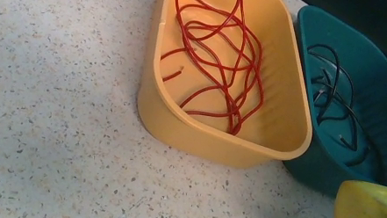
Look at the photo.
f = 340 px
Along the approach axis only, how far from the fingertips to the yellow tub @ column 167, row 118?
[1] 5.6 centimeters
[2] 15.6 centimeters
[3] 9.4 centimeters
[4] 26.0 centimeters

2

